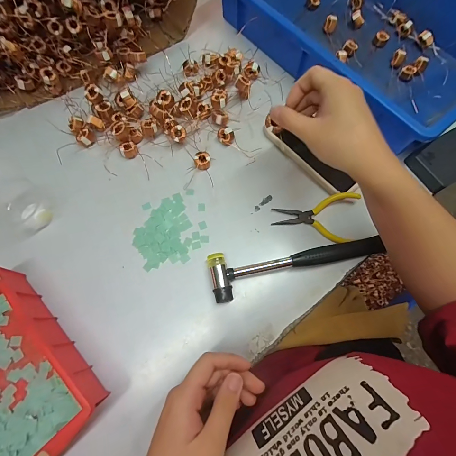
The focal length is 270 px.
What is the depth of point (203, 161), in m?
0.390
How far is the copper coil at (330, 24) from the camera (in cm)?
48.2
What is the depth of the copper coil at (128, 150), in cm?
39.8
